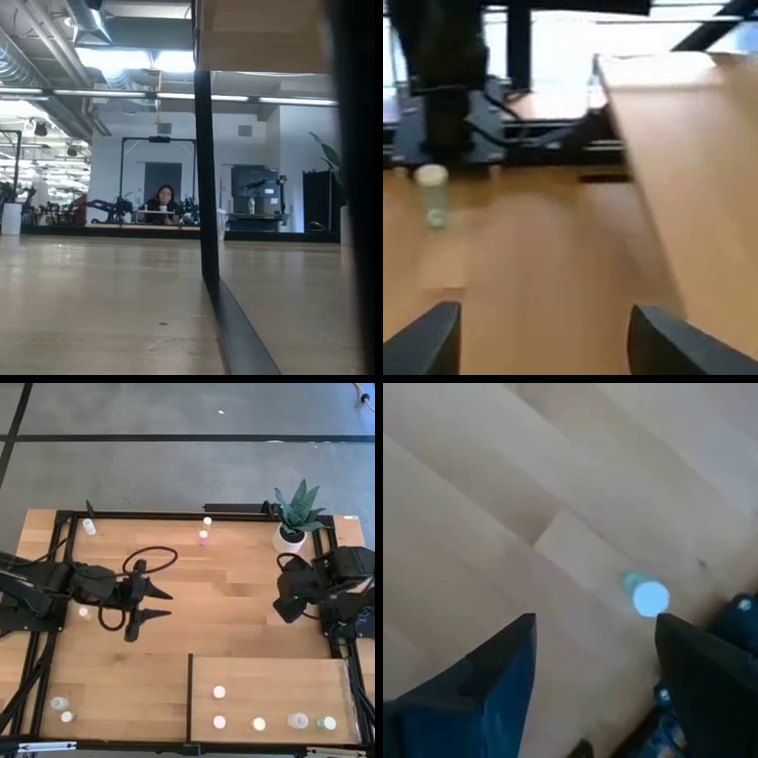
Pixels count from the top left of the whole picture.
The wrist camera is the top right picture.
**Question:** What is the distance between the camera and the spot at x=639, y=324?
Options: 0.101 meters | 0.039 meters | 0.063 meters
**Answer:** 0.101 meters

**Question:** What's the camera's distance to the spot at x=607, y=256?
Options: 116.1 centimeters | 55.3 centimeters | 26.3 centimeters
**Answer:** 55.3 centimeters

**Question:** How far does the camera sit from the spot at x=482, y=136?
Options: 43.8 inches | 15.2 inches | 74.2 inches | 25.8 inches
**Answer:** 25.8 inches

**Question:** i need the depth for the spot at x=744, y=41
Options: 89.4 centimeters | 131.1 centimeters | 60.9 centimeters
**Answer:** 60.9 centimeters

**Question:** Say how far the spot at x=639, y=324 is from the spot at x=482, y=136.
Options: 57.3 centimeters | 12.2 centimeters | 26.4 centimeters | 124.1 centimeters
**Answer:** 57.3 centimeters

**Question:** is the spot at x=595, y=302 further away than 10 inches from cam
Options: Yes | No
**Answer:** Yes

